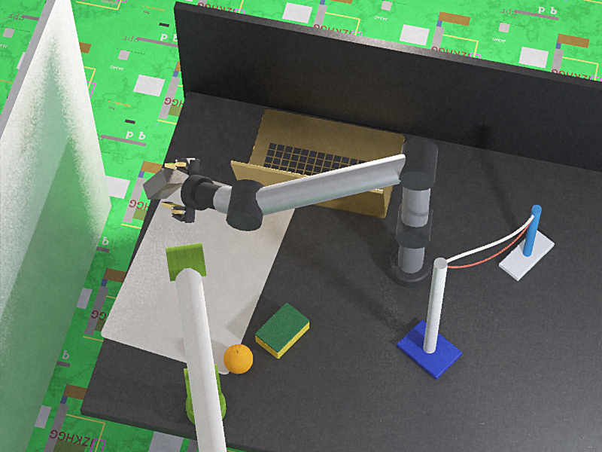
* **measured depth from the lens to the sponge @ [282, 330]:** 3.54 meters
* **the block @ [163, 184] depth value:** 3.44 meters
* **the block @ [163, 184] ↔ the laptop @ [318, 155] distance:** 0.48 meters
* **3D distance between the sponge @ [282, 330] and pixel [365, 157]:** 0.49 meters
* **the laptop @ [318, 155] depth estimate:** 3.79 meters
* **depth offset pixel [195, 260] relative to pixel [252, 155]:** -0.72 meters
